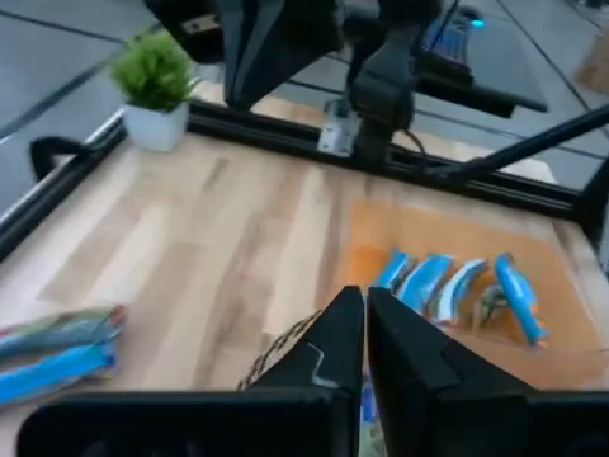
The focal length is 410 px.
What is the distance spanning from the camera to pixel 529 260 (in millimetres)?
495

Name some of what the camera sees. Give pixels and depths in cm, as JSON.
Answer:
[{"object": "small potted plant", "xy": [155, 83], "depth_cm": 53.1}]

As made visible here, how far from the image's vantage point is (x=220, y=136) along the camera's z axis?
2.125 feet

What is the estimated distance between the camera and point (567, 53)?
3986 millimetres

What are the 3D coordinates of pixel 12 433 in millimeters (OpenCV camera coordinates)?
(-219, 154, 317)

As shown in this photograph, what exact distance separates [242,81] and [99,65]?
2.684m

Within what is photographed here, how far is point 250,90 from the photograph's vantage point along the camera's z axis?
221 millimetres

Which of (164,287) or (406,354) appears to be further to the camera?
(164,287)

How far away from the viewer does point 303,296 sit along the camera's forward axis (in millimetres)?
452

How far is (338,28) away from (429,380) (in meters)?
0.227

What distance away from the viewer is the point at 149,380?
0.361 meters

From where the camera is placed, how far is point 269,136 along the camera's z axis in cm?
65.1

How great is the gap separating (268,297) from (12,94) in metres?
2.305

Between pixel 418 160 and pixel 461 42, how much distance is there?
46.9cm

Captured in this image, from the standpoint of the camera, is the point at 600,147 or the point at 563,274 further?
the point at 600,147

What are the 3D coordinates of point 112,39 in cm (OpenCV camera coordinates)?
(-124.9, -122.8, 274.1)

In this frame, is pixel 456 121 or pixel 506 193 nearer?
pixel 506 193

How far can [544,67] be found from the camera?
3779 mm
